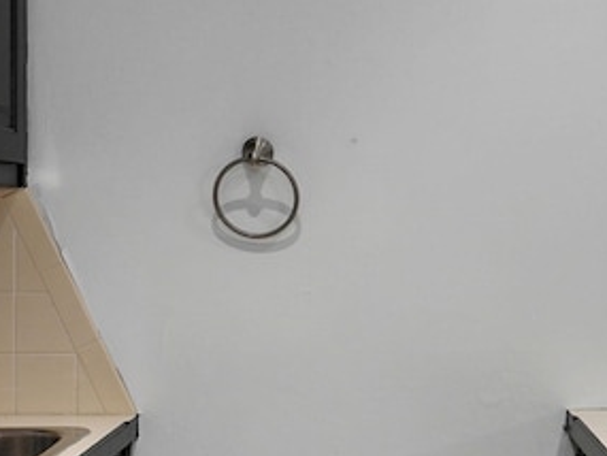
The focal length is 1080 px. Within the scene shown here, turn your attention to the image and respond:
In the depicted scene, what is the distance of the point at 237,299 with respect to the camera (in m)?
2.12

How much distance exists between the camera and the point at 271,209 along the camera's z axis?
6.96 ft

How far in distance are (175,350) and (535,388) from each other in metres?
0.71

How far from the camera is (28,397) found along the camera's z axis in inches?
83.7

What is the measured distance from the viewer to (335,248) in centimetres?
211

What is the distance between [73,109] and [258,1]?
417 millimetres

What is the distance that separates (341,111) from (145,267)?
0.49 m

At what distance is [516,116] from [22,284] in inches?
39.9

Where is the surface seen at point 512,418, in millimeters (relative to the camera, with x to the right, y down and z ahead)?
(407, 372, 2075)

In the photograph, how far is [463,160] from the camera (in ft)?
6.87

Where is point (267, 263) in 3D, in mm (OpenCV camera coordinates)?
(-70, 69, 2118)

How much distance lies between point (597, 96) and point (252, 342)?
82 cm

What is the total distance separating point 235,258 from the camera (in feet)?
6.97

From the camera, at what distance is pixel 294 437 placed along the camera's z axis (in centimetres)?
211

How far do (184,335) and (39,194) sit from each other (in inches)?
15.4

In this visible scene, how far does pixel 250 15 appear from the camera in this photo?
6.98 ft

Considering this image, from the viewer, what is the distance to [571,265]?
2.07m

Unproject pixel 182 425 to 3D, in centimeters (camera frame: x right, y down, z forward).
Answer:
(-24, 39, 212)
